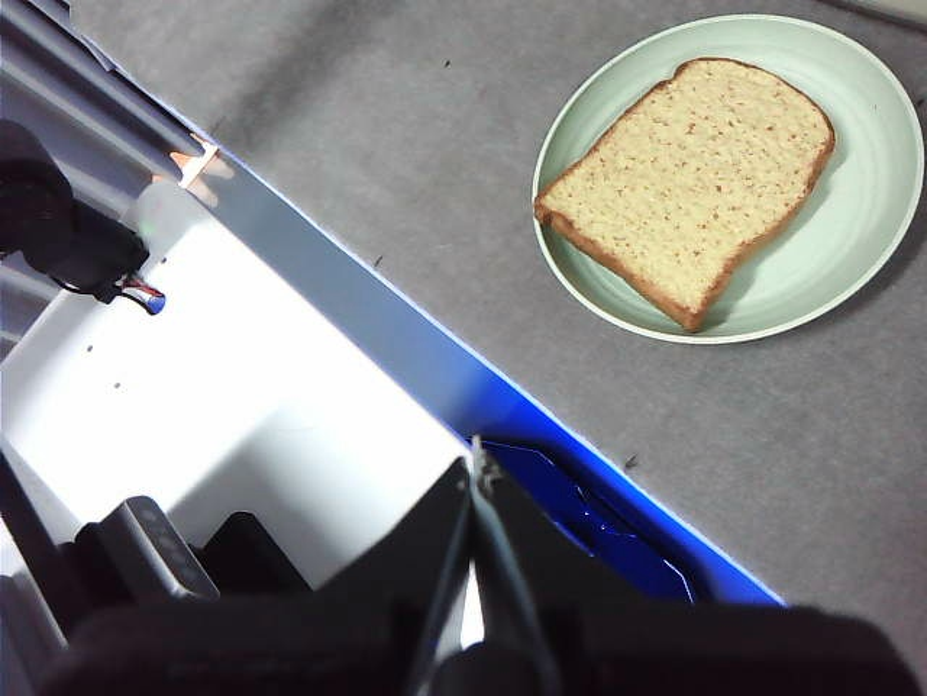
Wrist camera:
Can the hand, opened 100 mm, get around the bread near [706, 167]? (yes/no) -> no
